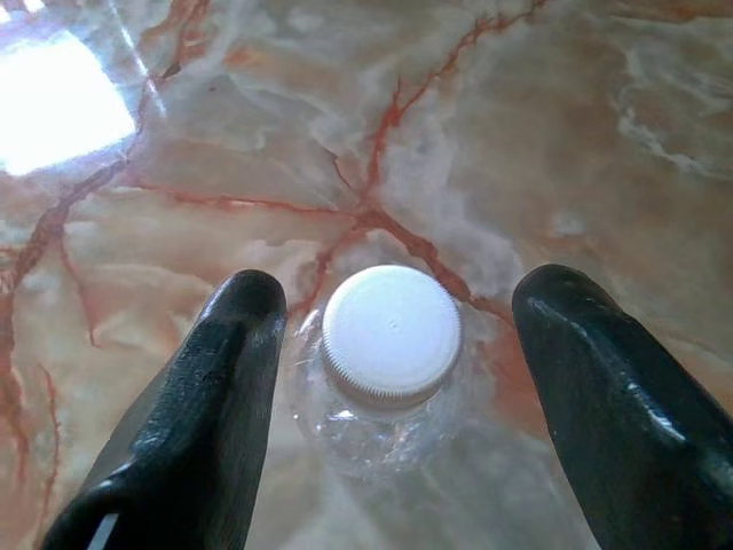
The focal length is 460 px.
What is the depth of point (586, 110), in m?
0.309
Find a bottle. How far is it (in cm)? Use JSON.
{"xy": [378, 401], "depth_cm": 9.2}
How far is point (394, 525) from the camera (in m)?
0.199
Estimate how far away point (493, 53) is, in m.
0.330
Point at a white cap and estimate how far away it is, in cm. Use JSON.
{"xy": [392, 331], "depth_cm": 9.4}
